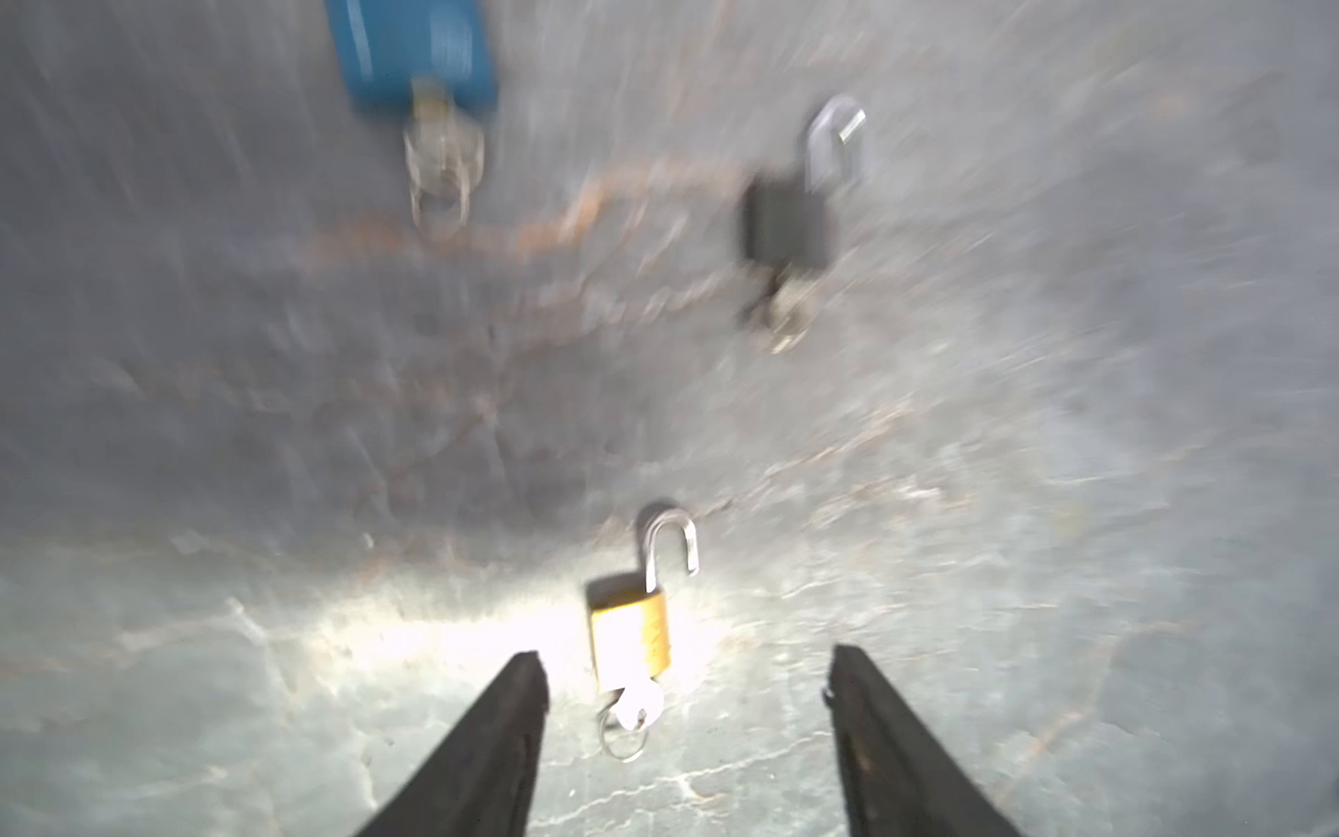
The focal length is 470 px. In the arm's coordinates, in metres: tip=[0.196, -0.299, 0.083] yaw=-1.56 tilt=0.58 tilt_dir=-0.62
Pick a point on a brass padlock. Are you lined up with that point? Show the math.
Brass padlock: at (630, 623)
Spot straight below the gripper: (601, 575)
Gap right in the picture ≈ 0.010 m
Gap up in the picture ≈ -0.016 m
Picture right, in the arm's axes = (cos(yaw), sin(yaw)) = (cos(-1.56), sin(-1.56)) = (0.011, -1.000)
Picture up, in the arm's axes = (-sin(yaw), cos(yaw)) = (1.000, 0.011)
Move = gap right × picture right + gap up × picture up = 0.010 × (0.011, -1.000) + (-0.016) × (1.000, 0.011) = (-0.016, -0.010) m
Goal = tip + move = (0.196, -0.299) + (-0.016, -0.010) = (0.180, -0.309) m
Length of the move = √((-0.016)² + (-0.010)²) = 0.019 m
Lined up (within 0.02 m)? 0.019 < 0.02, so yes
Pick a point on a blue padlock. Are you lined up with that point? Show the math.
Blue padlock: at (402, 42)
Spot straight below the gripper: (601, 575)
Gap right in the picture ≈ -0.054 m
Gap up in the picture ≈ 0.141 m
Picture right, in the arm's axes = (cos(yaw), sin(yaw)) = (cos(-1.56), sin(-1.56)) = (0.011, -1.000)
Picture up, in the arm's axes = (-sin(yaw), cos(yaw)) = (1.000, 0.011)
Move = gap right × picture right + gap up × picture up = -0.054 × (0.011, -1.000) + 0.141 × (1.000, 0.011) = (0.140, 0.056) m
Goal = tip + move = (0.196, -0.299) + (0.140, 0.056) = (0.336, -0.243) m
Length of the move = √(0.140² + 0.056²) = 0.151 m
Lined up (within 0.02 m)? 0.151 ≥ 0.02, so no
